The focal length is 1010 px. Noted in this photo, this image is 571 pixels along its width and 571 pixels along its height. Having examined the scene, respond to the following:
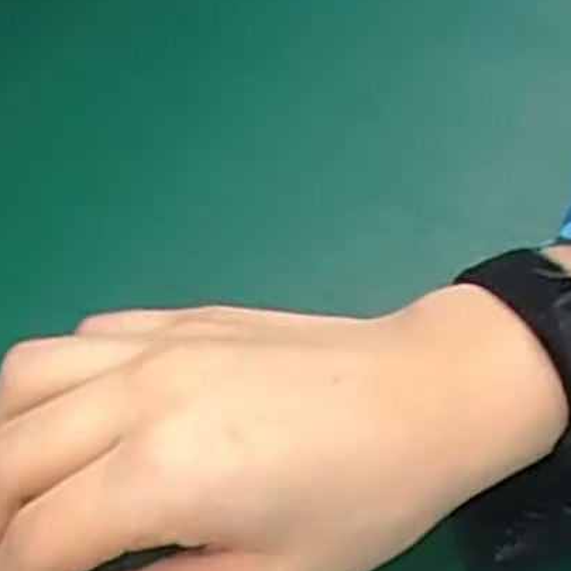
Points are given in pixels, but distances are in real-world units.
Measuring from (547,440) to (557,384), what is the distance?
16 mm

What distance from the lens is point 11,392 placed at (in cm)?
25.8

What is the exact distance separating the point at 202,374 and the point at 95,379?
0.087 feet

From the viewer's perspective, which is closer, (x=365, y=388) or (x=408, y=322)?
(x=365, y=388)

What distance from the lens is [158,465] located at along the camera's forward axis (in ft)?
0.756

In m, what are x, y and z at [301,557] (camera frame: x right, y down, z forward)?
(0.004, 0.064, 0.248)

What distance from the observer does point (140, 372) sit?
247 millimetres

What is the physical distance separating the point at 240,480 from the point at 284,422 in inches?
0.66

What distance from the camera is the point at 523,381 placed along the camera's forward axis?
25.7 centimetres

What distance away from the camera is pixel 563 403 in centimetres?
26.0

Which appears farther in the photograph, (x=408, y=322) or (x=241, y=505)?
(x=408, y=322)

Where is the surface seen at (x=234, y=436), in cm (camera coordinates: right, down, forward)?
(-1.1, 3.4, 23.6)

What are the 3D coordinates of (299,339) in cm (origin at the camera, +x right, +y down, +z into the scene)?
(0.4, 1.4, 26.9)

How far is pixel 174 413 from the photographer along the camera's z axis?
237mm

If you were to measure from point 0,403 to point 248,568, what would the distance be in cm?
7.3

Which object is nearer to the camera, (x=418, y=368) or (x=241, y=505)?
(x=241, y=505)

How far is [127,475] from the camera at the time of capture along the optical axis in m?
0.232

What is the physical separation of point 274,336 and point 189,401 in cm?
3.6

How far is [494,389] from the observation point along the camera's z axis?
0.837 ft

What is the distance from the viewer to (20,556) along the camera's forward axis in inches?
9.59

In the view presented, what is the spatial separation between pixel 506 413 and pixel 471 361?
1.6cm
